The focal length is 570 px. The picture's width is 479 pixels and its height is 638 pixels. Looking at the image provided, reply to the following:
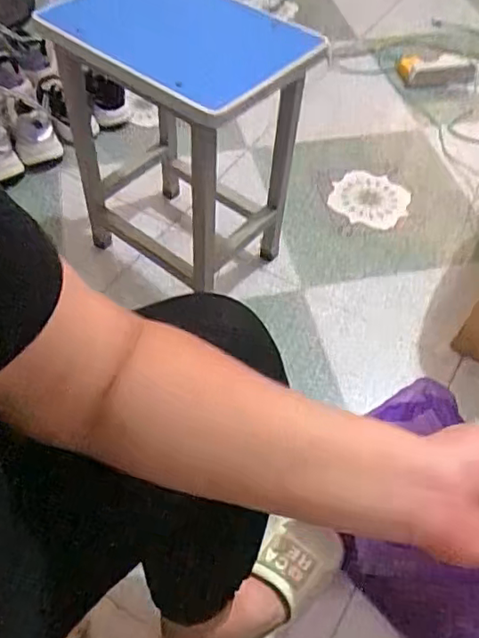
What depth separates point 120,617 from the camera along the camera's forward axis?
738 millimetres

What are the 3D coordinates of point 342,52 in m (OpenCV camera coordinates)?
(0.287, -0.744, 1.603)

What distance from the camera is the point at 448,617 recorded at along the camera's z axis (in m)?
0.704

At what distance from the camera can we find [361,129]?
1.284 metres

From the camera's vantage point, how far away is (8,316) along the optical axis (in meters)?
0.321

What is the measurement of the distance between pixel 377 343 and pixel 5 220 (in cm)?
80.1

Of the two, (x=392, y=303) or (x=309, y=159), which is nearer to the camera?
(x=392, y=303)

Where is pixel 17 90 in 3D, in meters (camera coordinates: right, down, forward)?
(-0.540, -0.557, 1.379)

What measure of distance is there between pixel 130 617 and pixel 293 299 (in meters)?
0.585

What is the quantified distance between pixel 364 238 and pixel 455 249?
17.5cm

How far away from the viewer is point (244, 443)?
335mm

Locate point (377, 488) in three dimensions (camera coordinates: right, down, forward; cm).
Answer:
(7.5, 9.1, 31.4)

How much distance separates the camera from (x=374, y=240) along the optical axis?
3.841 ft

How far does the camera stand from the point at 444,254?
1106mm

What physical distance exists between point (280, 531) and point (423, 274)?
0.572 meters

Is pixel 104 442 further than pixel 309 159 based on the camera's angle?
No

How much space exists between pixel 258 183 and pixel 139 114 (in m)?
0.365

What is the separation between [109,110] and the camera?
1.342m

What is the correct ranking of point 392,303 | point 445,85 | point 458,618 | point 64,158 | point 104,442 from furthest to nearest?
point 445,85, point 64,158, point 392,303, point 458,618, point 104,442

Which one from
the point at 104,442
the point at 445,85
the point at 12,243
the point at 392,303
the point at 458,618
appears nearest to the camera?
the point at 12,243

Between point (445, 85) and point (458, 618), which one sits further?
point (445, 85)

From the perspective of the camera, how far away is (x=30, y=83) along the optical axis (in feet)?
4.519

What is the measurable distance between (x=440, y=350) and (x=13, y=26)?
1.459 m
